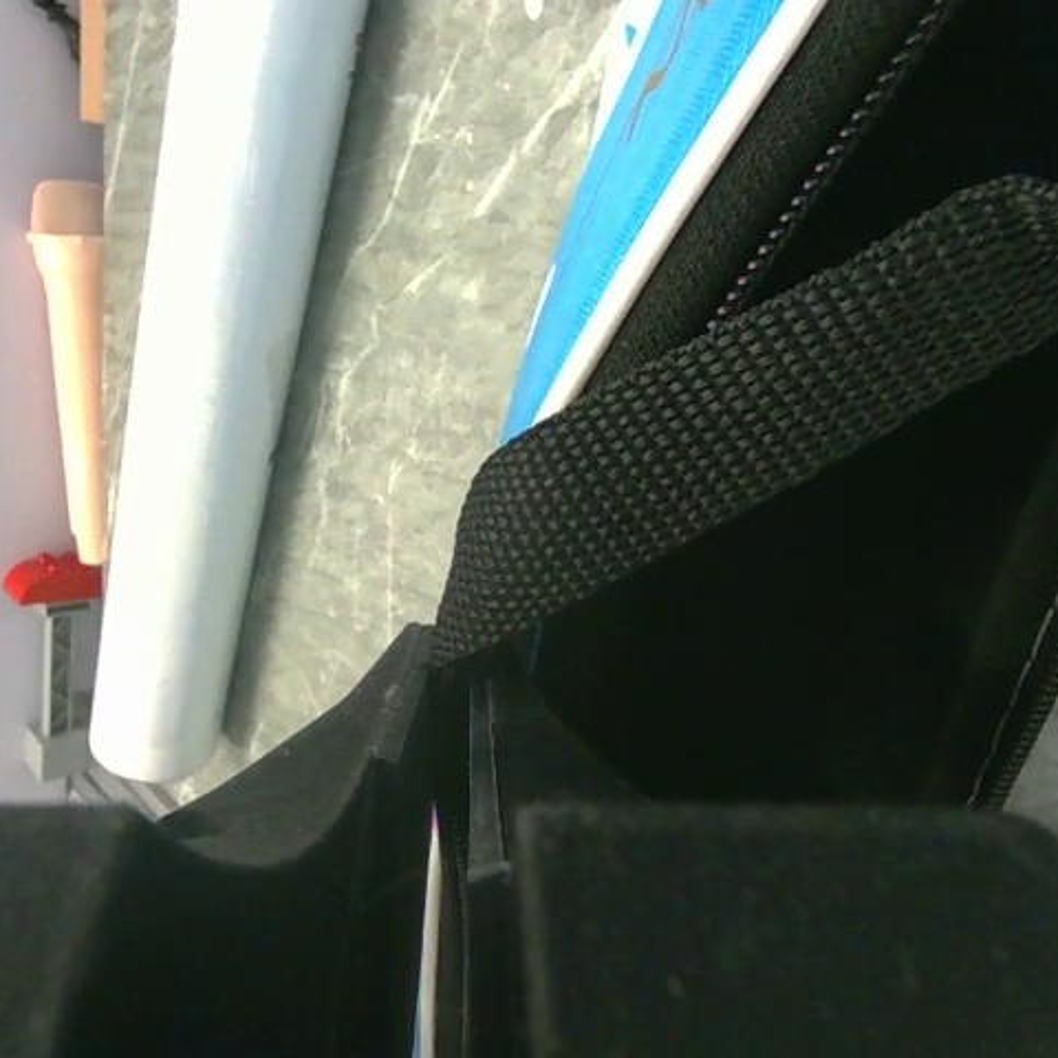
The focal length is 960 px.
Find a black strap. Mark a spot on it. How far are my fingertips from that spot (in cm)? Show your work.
Where the fingertips would meet: pixel (453, 645), depth ≈ 14.9 cm
Black strap: pixel (781, 391), depth ≈ 9.7 cm
Ahead = object depth - fingertip depth = 9.7 - 14.9 = -5.2 cm
Right of the fingertips ≈ 3.5 cm
Down from the fingertips ≈ -3.2 cm
Straight-line distance = sqrt(ahead^2 + right^2 + down^2) = sqrt((-5.2)^2 + 3.5^2 + (-3.2)^2) = 7.0 cm
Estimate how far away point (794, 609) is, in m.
0.194
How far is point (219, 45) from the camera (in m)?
0.331
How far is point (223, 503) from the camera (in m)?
0.425
